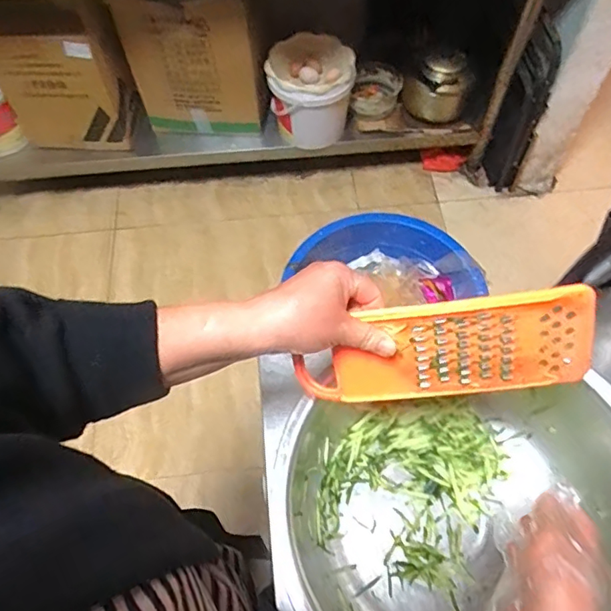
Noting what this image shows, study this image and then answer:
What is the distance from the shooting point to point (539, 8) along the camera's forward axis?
1.275 metres

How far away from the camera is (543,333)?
40.6 centimetres

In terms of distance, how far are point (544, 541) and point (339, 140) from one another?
141.4 cm

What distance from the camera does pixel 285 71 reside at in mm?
1502

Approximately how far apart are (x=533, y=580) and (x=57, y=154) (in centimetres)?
172.3

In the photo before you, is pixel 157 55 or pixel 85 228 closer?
pixel 157 55

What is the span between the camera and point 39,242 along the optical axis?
1.677m

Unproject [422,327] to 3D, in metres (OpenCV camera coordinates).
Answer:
(0.092, 0.017, 0.409)

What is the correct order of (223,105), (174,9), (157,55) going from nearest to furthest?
1. (174,9)
2. (157,55)
3. (223,105)

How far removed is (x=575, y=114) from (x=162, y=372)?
1547 mm

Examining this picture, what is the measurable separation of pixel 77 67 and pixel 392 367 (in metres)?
1.367

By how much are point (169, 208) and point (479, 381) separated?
59.44 inches

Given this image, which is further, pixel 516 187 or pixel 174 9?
pixel 516 187

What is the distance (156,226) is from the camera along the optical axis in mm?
1744

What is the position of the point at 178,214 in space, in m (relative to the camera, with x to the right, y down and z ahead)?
(-0.433, -0.308, 1.763)

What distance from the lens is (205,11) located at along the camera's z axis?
4.170 ft

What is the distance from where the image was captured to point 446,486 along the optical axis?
1.792 ft

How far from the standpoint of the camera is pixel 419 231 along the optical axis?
116.0cm

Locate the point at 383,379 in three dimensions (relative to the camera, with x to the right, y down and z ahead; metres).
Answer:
(0.066, 0.062, 0.439)

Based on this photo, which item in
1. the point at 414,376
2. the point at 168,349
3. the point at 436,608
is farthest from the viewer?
the point at 436,608

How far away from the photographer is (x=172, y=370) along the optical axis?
0.377 m

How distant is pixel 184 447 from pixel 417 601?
984mm
